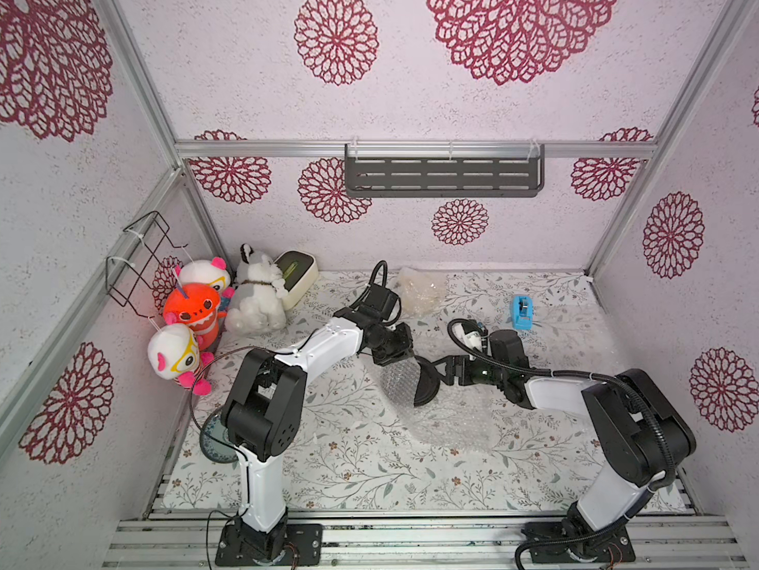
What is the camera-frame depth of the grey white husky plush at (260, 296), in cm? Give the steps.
Physical span ≈ 20.8 cm
Edges: (252, 333), (268, 258)
Span in pixels = √((268 - 252)² + (333 - 258)²) = 77 px
Focal length ≈ 380 px
Depth = focal length × physical span / span in pixels = 380 × 20.8 / 77 = 102.6 cm
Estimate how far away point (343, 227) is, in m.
1.160
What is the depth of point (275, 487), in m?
0.616
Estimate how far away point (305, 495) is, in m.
0.819
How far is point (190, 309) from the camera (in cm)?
91.0
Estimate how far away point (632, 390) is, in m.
0.552
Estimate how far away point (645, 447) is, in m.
0.486
